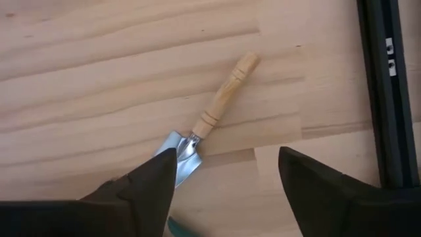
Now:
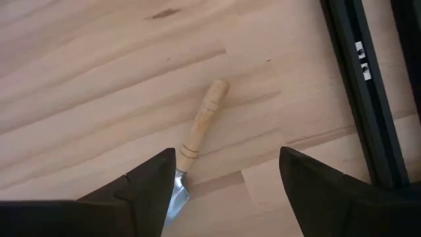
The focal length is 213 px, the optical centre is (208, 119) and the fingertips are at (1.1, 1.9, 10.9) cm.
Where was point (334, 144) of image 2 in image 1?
[349, 137]
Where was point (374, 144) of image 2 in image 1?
[390, 141]
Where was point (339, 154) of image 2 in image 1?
[353, 148]
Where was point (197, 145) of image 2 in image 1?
[217, 113]
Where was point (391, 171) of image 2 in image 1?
[402, 171]
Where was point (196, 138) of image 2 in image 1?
[218, 106]
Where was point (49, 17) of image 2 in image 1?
out of view
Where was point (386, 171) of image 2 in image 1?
[397, 170]
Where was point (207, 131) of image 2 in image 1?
[229, 103]
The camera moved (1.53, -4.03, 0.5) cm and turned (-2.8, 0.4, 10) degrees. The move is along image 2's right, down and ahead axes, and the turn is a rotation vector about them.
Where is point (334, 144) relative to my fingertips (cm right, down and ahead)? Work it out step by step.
Match in image 1: (349, 137)
Lens distortion: small
Corrected for the turn = (349, 137) rotated by (2.8, -0.4, -10) degrees = (347, 102)
Parallax in y = 102 − 144 = -42 px
Pixels from centre = 102 − 119 = -17 px
Depth = (focal length × move down − pixels from centre × move ahead) ÷ parallax = (213 × (-4.03) − (-17) × 0.5) ÷ (-42) = (-858.39 − (-8.5)) ÷ (-42) = -849.89 ÷ (-42) = 20.2 cm
Right of the camera = (x − centre x) × depth ÷ focal length = (334 − 208) × 20.2 ÷ 213 = 11.9 cm
Down from the camera = (y − centre y) × depth ÷ focal length = (144 − 119) × 20.2 ÷ 213 = 2.4 cm
Offset = (right, down, depth) − fingertips = (11.9, 2.4, 20.2) − (1.1, 1.9, 10.9) = (10.8, 0.5, 9.3) cm
Would closing now pinch that exact spot? no
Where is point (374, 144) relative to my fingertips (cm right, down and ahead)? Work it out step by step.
Match in image 1: (390, 141)
Lens distortion: small
Corrected for the turn = (390, 141) rotated by (2.8, -0.4, -10) degrees = (388, 99)
Parallax in y = 99 − 144 = -45 px
Pixels from centre = 99 − 119 = -20 px
Depth = (focal length × move down − pixels from centre × move ahead) ÷ parallax = (213 × (-4.03) − (-20) × 0.5) ÷ (-45) = (-858.39 − (-10)) ÷ (-45) = -848.39 ÷ (-45) = 18.9 cm
Right of the camera = (x − centre x) × depth ÷ focal length = (374 − 208) × 18.9 ÷ 213 = 14.7 cm
Down from the camera = (y − centre y) × depth ÷ focal length = (144 − 119) × 18.9 ÷ 213 = 2.2 cm
Offset = (right, down, depth) − fingertips = (14.7, 2.2, 18.9) − (1.1, 1.9, 10.9) = (13.6, 0.3, 8.0) cm
Would closing now pinch that exact spot? no
